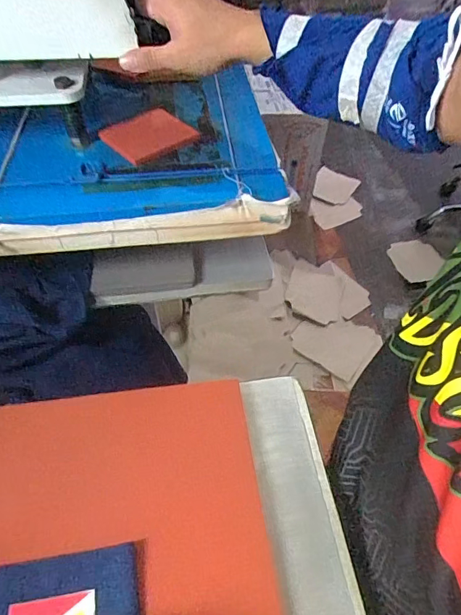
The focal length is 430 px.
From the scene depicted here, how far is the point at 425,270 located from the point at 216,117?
5.124ft

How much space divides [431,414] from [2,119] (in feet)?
1.646

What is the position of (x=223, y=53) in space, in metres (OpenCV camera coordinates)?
(-0.007, -0.247, 0.434)

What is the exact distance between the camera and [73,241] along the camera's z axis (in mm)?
479

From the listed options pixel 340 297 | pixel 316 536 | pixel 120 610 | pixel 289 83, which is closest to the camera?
pixel 120 610

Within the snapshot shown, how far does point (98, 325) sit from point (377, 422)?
368 millimetres

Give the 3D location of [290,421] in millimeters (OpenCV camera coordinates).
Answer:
(63, 120, 450)

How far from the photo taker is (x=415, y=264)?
192.1cm

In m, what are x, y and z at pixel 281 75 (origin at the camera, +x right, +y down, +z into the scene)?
(0.048, -0.217, 0.416)

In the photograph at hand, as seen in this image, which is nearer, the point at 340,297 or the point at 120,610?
the point at 120,610

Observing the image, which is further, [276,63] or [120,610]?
[276,63]

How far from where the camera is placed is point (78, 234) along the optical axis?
0.471 m

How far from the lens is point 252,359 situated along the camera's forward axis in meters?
1.499

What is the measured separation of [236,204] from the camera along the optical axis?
0.467 metres

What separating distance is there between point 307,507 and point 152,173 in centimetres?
38.1

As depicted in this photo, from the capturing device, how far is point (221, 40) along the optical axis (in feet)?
1.397

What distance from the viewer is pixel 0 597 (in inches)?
13.22

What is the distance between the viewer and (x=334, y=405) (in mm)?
1435

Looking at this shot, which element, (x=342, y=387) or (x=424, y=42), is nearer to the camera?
(x=424, y=42)

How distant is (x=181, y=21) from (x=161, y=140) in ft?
0.417

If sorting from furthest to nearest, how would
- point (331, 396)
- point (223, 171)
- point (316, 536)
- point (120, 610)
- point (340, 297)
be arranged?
point (340, 297), point (331, 396), point (223, 171), point (316, 536), point (120, 610)

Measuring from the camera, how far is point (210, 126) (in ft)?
1.848

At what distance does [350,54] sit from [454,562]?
403mm
